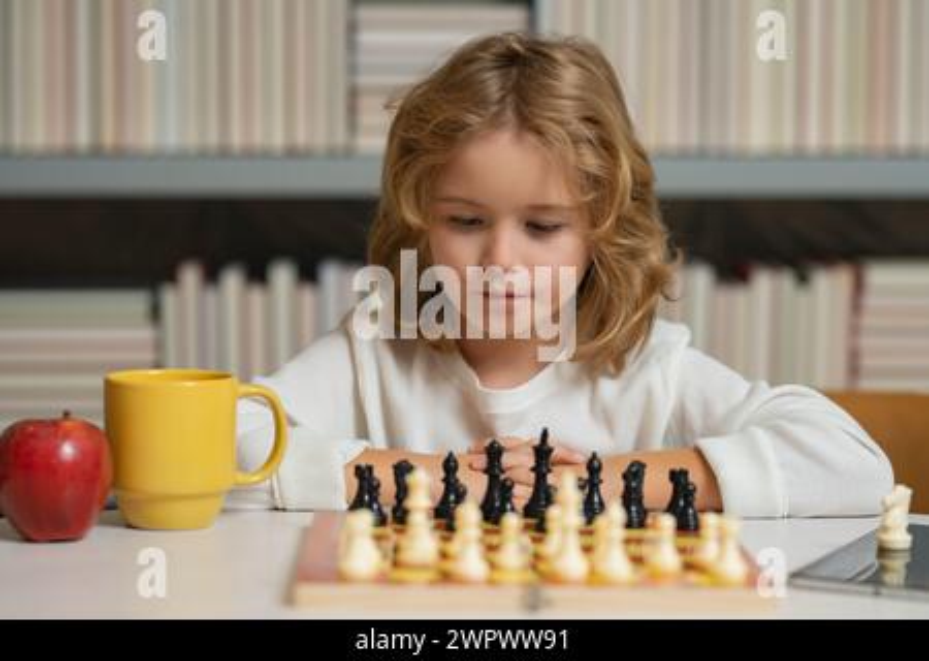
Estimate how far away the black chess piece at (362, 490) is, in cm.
162.5
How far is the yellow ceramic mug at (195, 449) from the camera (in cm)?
160.3
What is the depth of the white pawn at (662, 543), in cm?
145.3
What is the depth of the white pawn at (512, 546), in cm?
145.4
